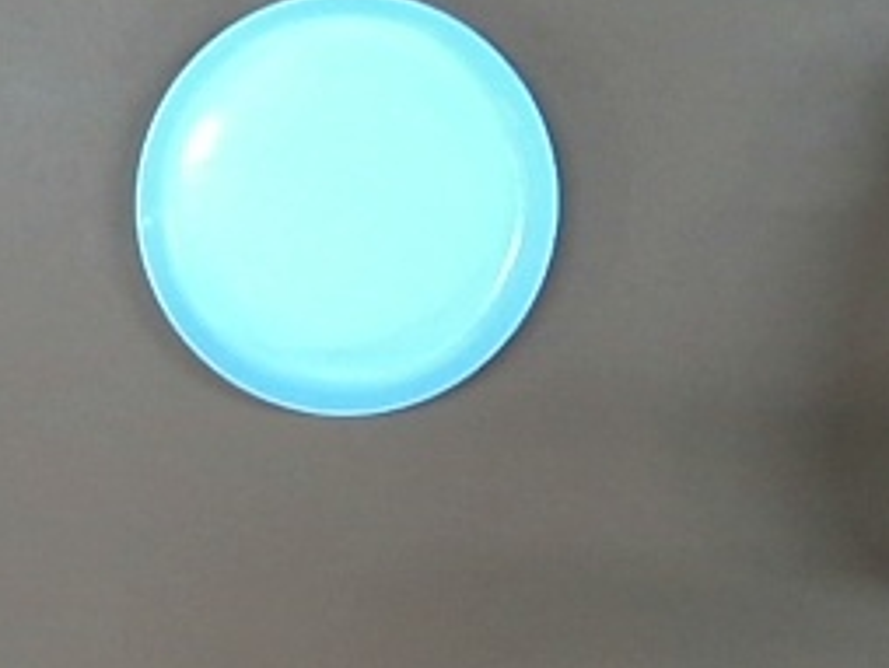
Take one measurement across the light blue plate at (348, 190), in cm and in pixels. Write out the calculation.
Actual size ~ 18.6 cm
Edges: (138, 202), (558, 202)
Size in the image = 558 - 138 = 420 px
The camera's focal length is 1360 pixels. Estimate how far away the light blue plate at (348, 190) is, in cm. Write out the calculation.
Distance from the camera = focal length * actual size / size in the image = 1360 * 18.6 / 420 = 60.2 cm
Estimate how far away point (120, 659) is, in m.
0.653
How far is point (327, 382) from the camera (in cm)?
62.0
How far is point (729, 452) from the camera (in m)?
0.629
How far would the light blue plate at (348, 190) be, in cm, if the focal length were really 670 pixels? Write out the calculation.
Distance from the camera = focal length * actual size / size in the image = 670 * 18.6 / 420 = 29.7 cm
